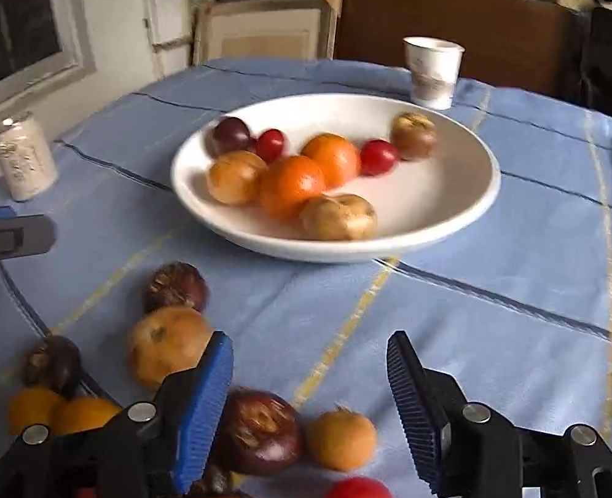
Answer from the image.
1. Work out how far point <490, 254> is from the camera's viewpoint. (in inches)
9.4 in
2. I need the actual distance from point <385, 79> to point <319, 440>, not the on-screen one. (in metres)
0.536 m
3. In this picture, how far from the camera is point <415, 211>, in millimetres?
272 mm
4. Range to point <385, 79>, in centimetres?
53.7 cm
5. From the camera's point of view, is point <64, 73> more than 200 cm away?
no
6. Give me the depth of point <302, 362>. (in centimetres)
19.0 cm
